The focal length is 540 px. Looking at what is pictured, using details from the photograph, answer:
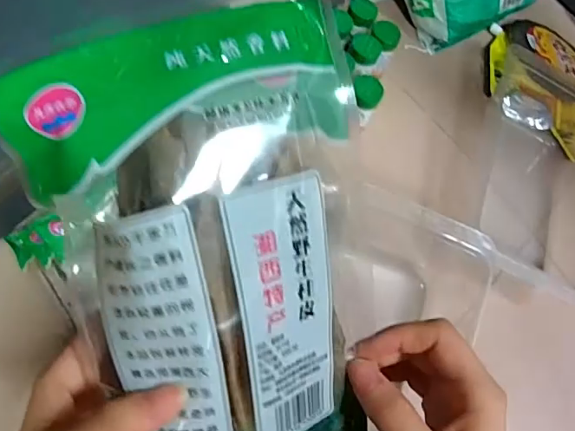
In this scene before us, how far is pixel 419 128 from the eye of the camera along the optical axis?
811 millimetres

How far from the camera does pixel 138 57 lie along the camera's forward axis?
17.4 cm

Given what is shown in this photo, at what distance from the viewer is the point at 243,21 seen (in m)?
0.185

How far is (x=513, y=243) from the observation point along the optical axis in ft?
2.475

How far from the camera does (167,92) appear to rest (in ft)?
0.569

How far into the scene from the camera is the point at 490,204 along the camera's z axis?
775 mm

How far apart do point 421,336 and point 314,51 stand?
12.4cm

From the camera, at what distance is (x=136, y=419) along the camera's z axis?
17.7 centimetres

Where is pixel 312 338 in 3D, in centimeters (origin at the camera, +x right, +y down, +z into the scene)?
(1.1, 4.8, 21.0)

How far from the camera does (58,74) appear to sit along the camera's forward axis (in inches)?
6.65

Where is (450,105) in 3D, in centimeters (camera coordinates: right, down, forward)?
(27.2, -18.2, 84.0)

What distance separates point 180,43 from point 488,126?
76.3 centimetres

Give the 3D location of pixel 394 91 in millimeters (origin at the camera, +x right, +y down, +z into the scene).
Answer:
(176, -198, 833)

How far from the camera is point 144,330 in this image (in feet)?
0.585
